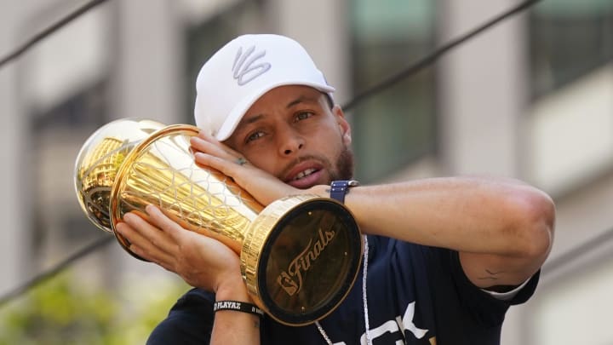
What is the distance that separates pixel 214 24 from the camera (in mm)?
21609

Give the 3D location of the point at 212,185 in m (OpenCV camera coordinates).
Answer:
(-0.19, 0.03, 5.37)

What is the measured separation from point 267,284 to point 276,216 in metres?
0.13

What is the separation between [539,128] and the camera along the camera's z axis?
2056cm

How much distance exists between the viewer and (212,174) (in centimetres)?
545

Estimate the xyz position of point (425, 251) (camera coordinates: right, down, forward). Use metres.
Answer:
(0.25, 0.17, 5.58)

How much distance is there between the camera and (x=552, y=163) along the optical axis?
66.8ft

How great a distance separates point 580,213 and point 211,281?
14.7 m

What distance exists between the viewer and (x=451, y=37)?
20922 millimetres

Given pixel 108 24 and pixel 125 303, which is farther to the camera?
pixel 108 24

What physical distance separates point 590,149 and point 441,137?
62.8 inches

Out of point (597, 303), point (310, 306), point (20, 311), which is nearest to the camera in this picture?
point (310, 306)

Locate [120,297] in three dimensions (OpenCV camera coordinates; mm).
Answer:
(-1315, 885, 18484)

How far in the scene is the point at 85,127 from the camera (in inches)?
888

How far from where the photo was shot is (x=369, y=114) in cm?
2205

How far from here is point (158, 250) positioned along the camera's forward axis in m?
5.39

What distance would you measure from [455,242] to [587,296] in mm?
14737

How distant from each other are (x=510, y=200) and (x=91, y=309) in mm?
11352

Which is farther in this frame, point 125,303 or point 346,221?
point 125,303

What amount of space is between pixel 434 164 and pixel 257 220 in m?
16.4

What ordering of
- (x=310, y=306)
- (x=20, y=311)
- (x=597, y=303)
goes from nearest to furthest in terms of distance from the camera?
(x=310, y=306), (x=20, y=311), (x=597, y=303)

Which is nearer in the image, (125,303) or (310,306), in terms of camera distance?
(310,306)

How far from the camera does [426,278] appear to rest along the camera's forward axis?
5.47 metres
